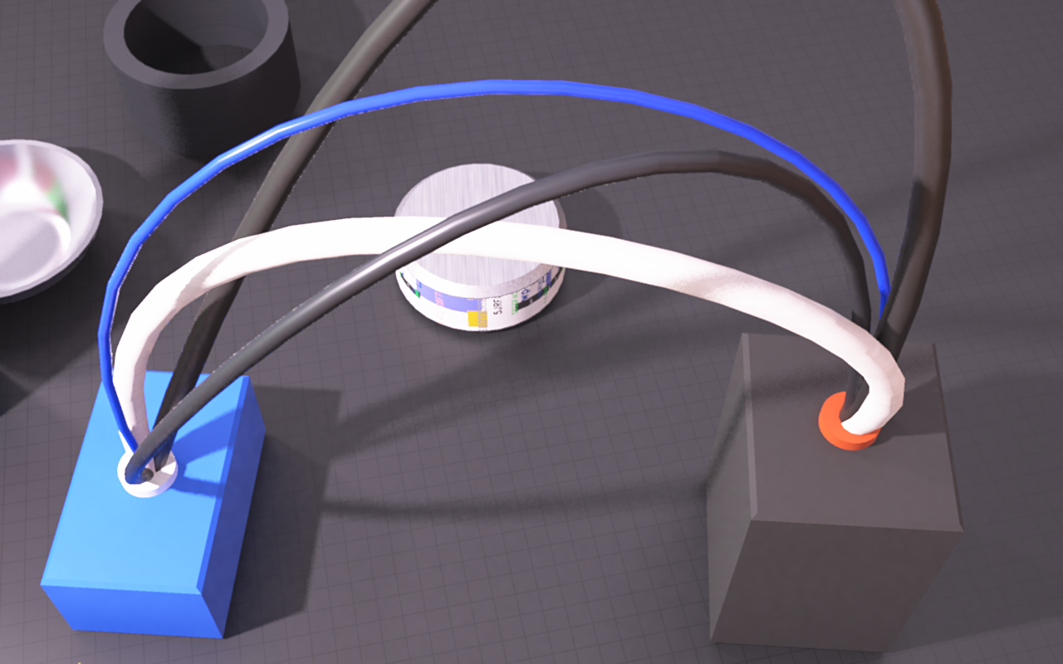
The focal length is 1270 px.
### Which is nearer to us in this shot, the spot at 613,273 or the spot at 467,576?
spot at 613,273

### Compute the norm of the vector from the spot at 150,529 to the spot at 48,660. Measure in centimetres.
7.6

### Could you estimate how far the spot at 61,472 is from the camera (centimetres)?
57.3

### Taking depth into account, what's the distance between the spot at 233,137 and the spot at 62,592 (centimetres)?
27.8

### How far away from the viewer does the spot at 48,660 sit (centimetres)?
52.2

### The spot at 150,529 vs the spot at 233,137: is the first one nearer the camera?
yep

